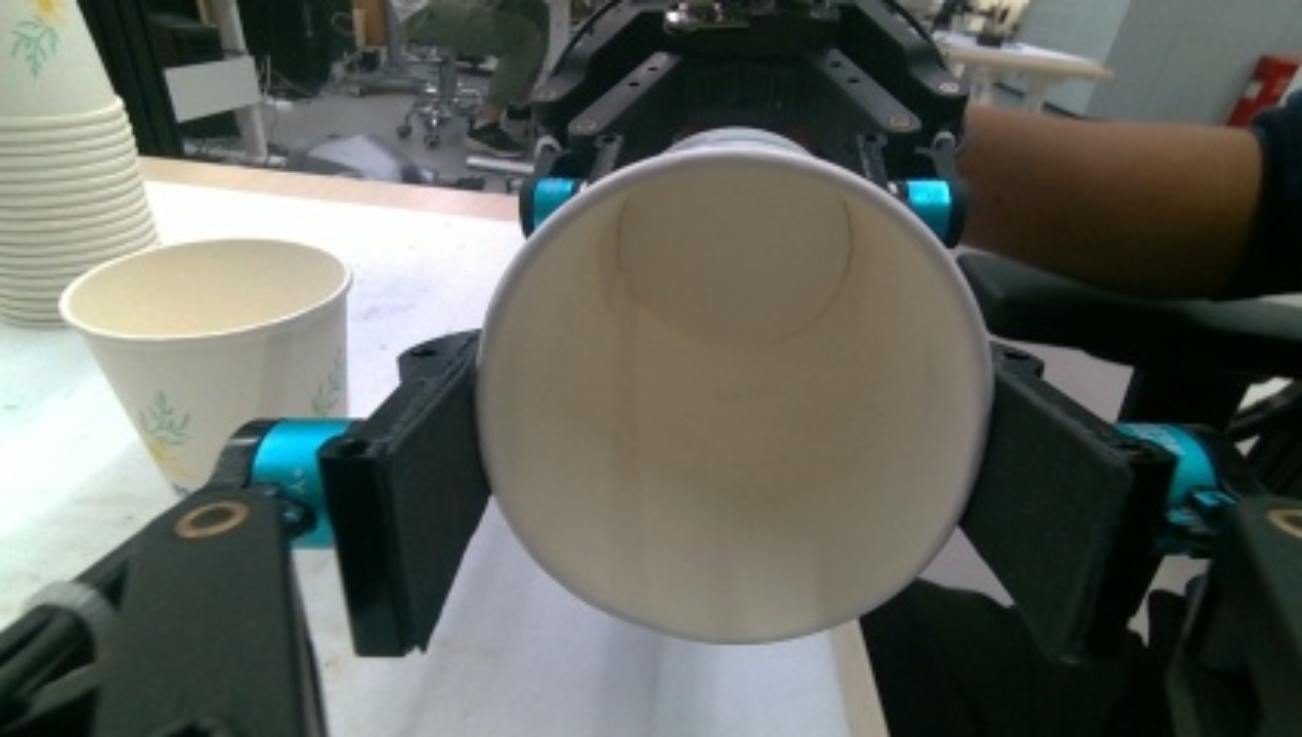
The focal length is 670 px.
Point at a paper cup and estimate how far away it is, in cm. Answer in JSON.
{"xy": [735, 379], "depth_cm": 14.3}
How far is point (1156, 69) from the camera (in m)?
3.243
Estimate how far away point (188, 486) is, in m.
0.202
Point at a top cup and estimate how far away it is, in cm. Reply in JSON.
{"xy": [56, 84], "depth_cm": 27.6}
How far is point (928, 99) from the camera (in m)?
0.164
